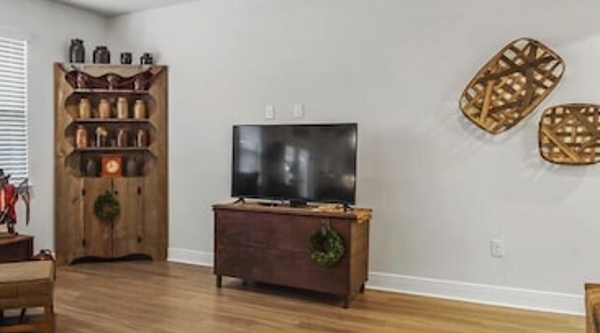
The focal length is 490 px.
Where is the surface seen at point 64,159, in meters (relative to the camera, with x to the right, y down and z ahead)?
(-2.41, -0.06, 4.76)

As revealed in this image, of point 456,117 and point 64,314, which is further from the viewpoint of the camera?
point 456,117

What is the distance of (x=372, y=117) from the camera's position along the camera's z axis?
4.26 meters

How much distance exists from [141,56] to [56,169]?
4.89 ft

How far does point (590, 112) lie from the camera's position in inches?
146

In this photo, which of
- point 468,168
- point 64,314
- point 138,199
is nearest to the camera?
point 64,314

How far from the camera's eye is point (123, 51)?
207 inches

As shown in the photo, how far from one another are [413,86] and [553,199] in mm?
1267

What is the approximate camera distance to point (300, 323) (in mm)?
3449

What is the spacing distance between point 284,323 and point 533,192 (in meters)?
2.03

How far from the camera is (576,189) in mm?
3785

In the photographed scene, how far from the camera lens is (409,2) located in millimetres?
4094

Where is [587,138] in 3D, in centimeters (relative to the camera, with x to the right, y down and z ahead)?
(194, -21, 371)

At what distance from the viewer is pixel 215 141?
4.88 m

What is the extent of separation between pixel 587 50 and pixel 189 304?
3.37 m

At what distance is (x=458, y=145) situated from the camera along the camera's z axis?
4.04 metres

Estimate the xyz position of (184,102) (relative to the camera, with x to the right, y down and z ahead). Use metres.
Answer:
(-1.22, -0.67, 4.99)

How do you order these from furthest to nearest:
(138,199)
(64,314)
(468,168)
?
(138,199) > (468,168) > (64,314)

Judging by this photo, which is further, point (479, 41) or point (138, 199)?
point (138, 199)

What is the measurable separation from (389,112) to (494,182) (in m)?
0.94

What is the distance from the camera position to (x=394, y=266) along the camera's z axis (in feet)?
14.0

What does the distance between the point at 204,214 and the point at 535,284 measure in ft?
9.38

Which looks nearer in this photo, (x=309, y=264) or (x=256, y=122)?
(x=309, y=264)
